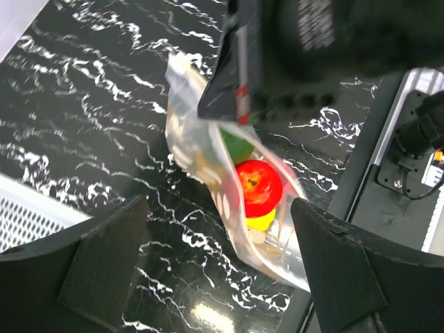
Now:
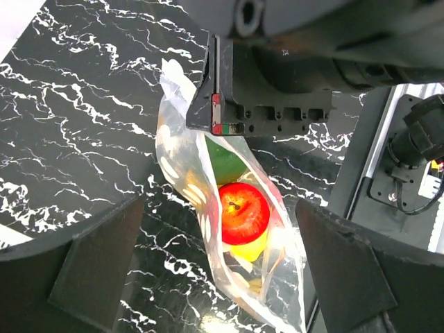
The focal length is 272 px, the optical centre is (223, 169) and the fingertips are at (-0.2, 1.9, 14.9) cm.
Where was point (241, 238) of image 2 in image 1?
[258, 211]
